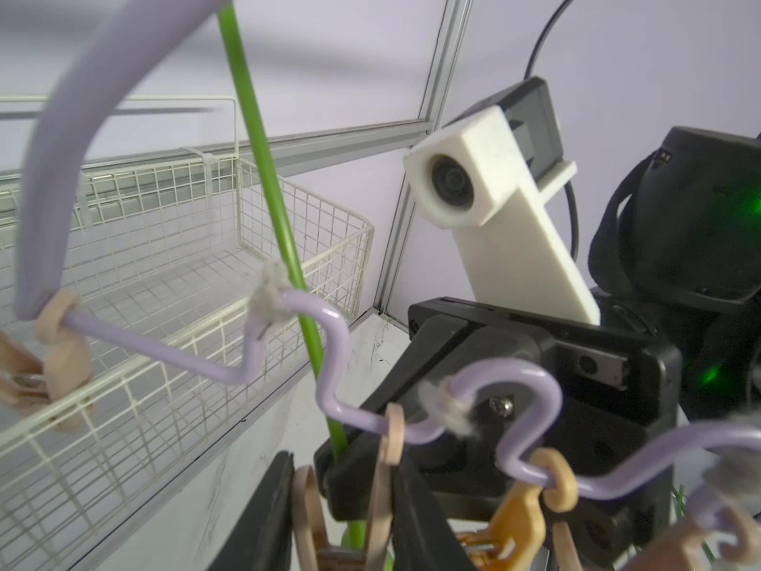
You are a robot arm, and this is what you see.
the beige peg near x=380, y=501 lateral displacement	right by 0.9cm
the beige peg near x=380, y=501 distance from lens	8.0cm
